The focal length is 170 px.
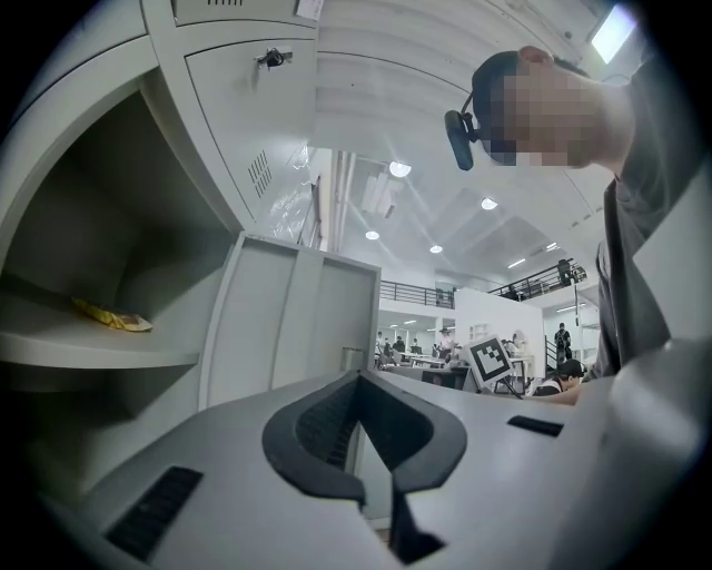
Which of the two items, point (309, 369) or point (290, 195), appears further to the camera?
point (290, 195)

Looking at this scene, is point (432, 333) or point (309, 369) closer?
point (309, 369)

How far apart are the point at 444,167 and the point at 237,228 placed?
5.402 ft

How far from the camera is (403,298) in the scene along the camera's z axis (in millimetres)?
6335

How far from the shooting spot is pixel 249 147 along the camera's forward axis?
0.639ft

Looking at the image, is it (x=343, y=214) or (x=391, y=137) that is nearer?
(x=391, y=137)

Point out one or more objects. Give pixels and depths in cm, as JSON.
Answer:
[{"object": "door", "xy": [294, 324], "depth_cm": 24.5}]

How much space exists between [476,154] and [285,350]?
195.8 centimetres

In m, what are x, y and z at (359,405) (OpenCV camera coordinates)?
(0.004, 0.077, 0.095)

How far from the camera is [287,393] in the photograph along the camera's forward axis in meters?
0.071

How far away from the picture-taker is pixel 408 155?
3.766 ft

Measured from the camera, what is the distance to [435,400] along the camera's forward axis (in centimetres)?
6.4

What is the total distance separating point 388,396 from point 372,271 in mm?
254

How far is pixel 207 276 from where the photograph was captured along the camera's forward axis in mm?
254

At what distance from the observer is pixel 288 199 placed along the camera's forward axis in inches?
22.76

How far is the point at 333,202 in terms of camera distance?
14.829 feet

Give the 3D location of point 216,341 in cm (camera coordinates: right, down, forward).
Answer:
(-20.8, 8.3, 20.7)

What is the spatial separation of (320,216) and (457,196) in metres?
3.910
